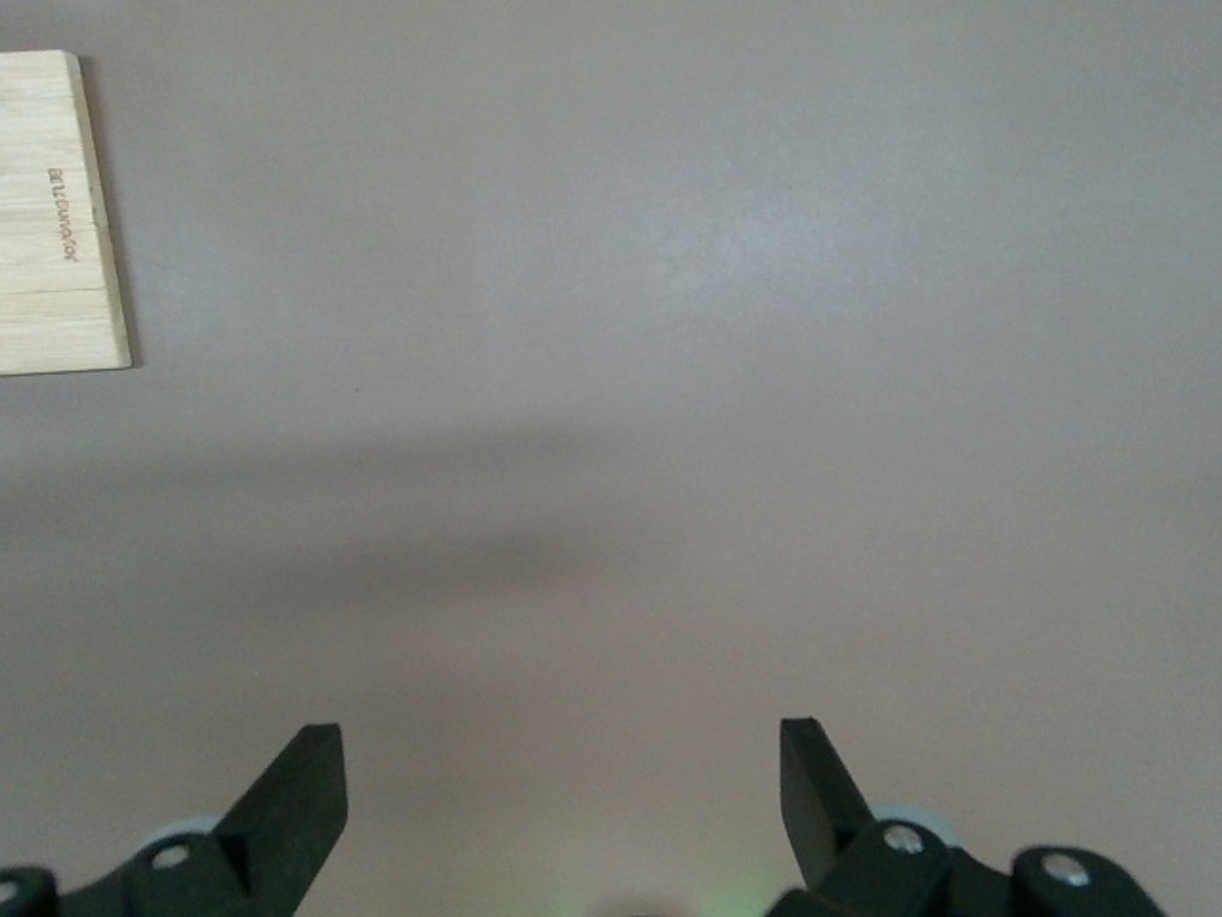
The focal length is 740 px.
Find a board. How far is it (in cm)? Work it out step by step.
Location: (62, 310)
Opposite edges: (64, 52), (64, 371)
Span in the image = 371 - 52 = 319 px
Physical span ≈ 24.0 cm
Depth = focal length * physical span / span in the image = 740 * 24.0 / 319 = 55.7 cm
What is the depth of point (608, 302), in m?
0.593
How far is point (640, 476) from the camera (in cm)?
61.9
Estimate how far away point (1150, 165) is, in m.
0.564
